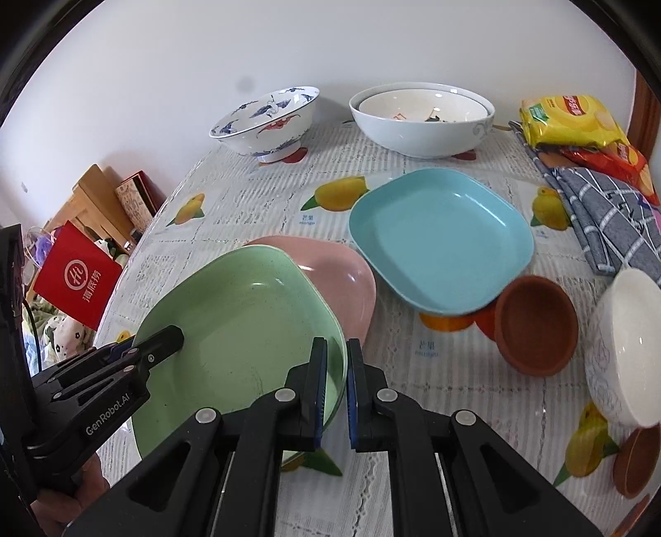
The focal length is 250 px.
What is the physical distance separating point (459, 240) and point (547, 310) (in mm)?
99

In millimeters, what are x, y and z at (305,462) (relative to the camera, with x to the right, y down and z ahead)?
(-21, 123, 141)

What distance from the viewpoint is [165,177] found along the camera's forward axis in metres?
0.567

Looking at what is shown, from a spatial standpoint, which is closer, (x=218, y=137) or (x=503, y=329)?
(x=503, y=329)

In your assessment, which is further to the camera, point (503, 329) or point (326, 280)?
point (326, 280)

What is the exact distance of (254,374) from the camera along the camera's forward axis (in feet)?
0.474

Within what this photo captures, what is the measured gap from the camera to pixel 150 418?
0.114 m

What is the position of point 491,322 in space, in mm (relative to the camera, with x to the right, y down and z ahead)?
(118, 31, 165)

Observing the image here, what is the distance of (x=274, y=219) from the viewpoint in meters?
0.273

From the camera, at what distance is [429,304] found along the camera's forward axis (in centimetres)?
18.1

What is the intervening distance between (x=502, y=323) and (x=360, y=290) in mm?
102

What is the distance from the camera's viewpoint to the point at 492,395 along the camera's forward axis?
13.8 centimetres

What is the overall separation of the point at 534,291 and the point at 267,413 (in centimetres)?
18.1

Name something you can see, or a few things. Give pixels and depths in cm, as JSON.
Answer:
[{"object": "pink plate", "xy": [343, 273], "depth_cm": 19.1}, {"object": "green plate", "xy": [244, 314], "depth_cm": 16.6}, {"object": "blue plate", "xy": [442, 236], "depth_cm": 20.9}]

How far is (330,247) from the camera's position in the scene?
193 mm

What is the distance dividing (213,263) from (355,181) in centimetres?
17.9

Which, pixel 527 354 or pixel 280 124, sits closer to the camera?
pixel 527 354

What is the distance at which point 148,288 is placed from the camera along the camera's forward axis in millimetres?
268
